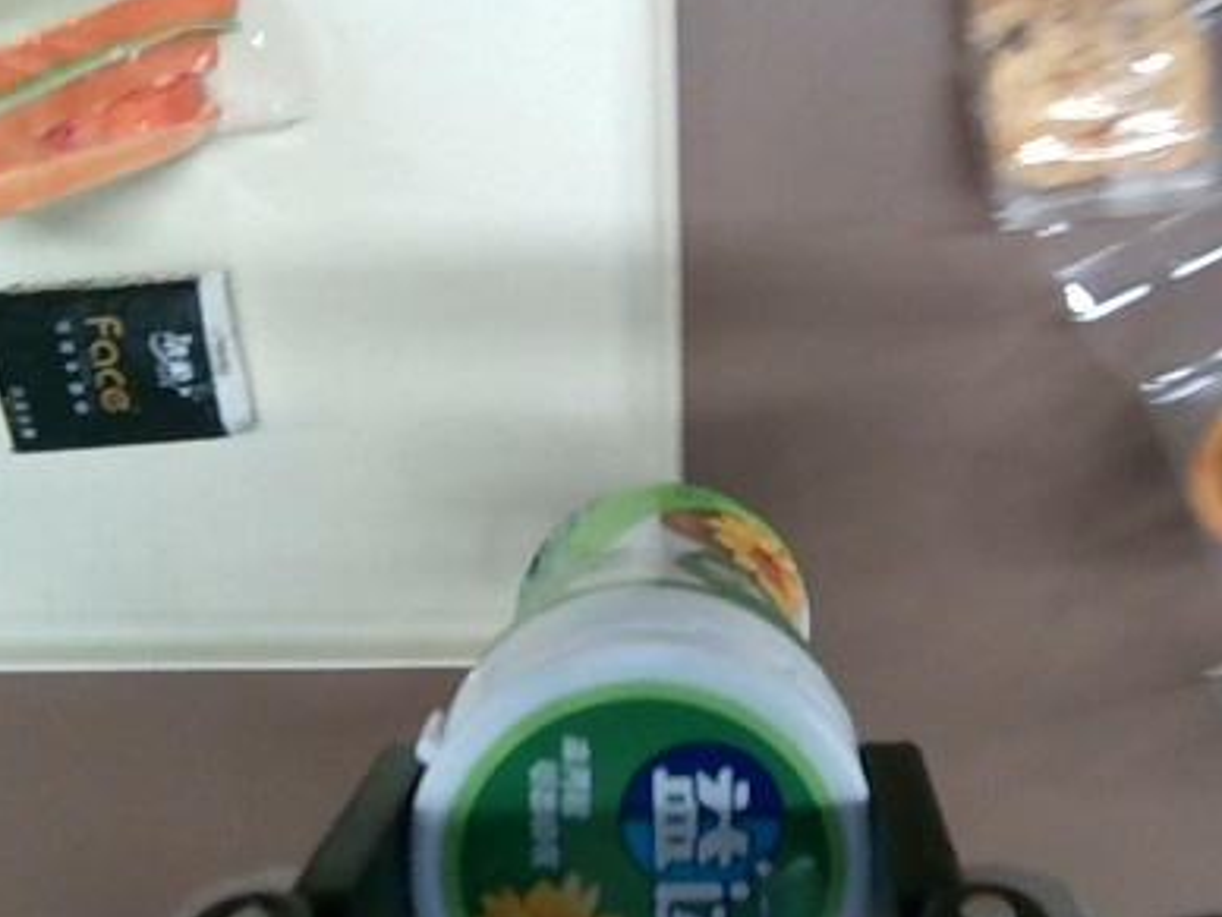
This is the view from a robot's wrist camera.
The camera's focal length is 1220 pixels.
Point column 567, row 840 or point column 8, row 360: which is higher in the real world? point column 567, row 840
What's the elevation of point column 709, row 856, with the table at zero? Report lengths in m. 0.291 metres
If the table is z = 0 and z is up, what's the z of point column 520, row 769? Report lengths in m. 0.289 metres
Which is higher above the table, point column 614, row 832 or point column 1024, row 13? point column 614, row 832
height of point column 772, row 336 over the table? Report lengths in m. 0.000 metres
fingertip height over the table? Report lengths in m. 0.274 metres
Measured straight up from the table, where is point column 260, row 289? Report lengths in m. 0.000 metres
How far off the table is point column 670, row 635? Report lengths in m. 0.283 metres
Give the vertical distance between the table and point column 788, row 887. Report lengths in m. 0.291 metres
